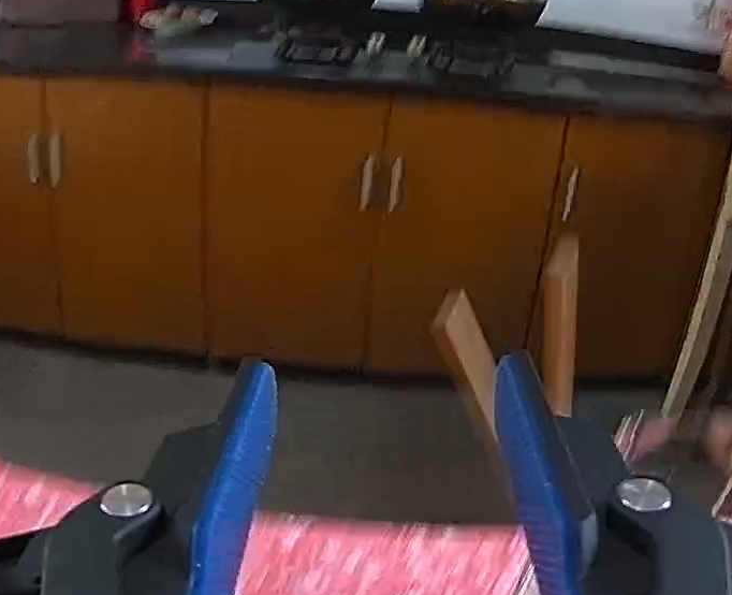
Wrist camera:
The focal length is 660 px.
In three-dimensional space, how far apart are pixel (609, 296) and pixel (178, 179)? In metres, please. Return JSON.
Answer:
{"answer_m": 1.02}
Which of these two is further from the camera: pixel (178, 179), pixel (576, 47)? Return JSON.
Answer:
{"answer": "pixel (576, 47)"}
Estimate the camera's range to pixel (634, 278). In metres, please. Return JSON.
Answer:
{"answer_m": 1.48}
